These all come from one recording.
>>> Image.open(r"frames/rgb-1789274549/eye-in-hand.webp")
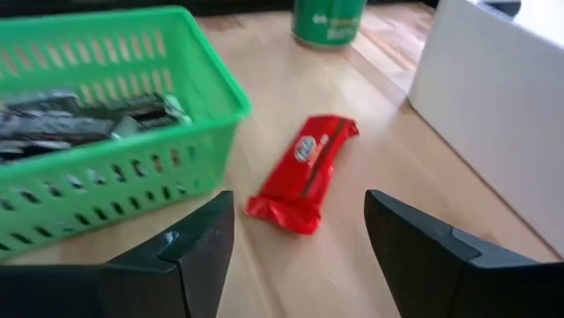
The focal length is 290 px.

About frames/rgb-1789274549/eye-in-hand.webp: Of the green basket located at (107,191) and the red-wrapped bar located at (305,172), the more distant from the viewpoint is the red-wrapped bar.
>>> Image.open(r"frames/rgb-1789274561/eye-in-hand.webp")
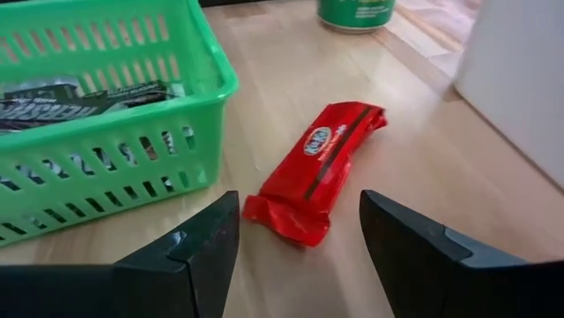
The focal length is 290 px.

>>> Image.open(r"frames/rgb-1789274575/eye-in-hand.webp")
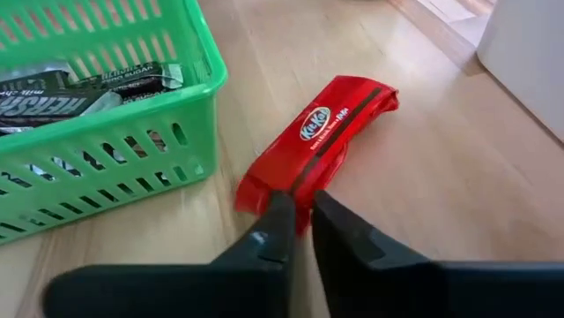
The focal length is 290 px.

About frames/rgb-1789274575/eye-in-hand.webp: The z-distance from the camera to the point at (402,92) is sixteen centimetres.
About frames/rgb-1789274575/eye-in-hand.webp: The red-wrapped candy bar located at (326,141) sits twelve centimetres from the camera.
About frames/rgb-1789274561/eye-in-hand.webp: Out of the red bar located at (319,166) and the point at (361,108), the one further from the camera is the point at (361,108).
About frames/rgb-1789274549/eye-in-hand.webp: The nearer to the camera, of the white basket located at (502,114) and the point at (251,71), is the white basket located at (502,114).
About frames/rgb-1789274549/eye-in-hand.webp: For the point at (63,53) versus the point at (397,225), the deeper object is the point at (63,53).
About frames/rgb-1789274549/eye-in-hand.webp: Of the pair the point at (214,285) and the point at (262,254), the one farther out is the point at (262,254).
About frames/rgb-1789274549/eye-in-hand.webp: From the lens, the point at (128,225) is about fourteen centimetres away.
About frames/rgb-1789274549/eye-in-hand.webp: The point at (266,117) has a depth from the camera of twenty centimetres.
